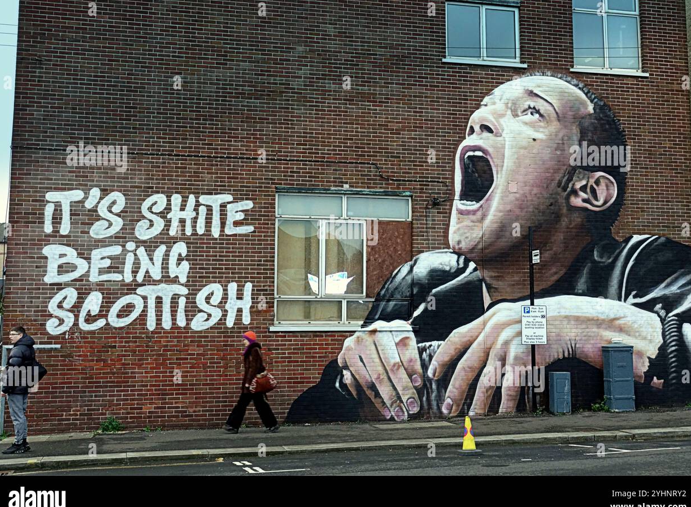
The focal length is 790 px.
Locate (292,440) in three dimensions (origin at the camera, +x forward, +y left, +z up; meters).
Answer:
(12.40, 0.82, -2.93)

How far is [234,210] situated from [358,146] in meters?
2.65

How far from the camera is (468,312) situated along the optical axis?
15.0 meters

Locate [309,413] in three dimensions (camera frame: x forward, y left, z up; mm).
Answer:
(14147, 637, -2863)

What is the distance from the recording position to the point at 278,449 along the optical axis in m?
11.6

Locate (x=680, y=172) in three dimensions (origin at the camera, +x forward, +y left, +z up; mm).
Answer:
(16395, -6952, 1676)

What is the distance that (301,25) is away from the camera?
14.8m

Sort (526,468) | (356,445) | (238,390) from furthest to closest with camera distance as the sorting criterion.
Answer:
(238,390) > (356,445) > (526,468)

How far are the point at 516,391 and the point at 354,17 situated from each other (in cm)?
777

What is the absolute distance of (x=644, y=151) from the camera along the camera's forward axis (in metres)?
16.2

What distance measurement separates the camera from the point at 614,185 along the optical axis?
15976mm

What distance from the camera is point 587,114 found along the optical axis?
1597 centimetres

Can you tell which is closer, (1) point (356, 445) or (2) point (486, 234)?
(1) point (356, 445)

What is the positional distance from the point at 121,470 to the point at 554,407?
8.33m

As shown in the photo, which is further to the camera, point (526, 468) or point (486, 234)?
point (486, 234)

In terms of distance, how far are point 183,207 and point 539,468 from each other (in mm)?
7598

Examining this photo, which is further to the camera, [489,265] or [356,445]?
[489,265]

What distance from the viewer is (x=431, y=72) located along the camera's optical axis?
15.3 m

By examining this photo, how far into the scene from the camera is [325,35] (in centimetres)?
1485

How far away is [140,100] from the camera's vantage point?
45.9 ft

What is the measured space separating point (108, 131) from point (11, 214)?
7.03 feet

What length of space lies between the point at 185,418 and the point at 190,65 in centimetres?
625

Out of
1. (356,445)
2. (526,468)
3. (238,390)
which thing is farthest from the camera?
(238,390)
